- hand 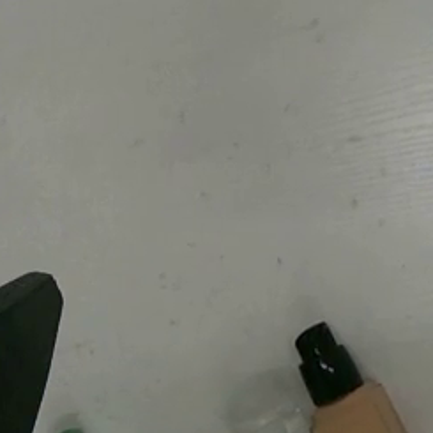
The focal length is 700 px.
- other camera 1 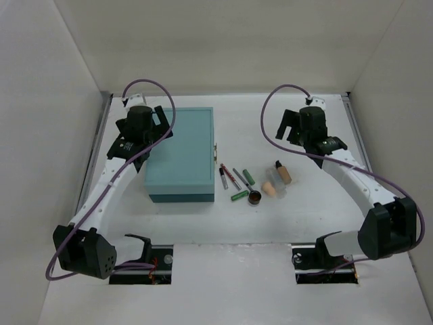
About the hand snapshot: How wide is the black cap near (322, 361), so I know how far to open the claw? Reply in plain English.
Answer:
I'd say 22 millimeters.
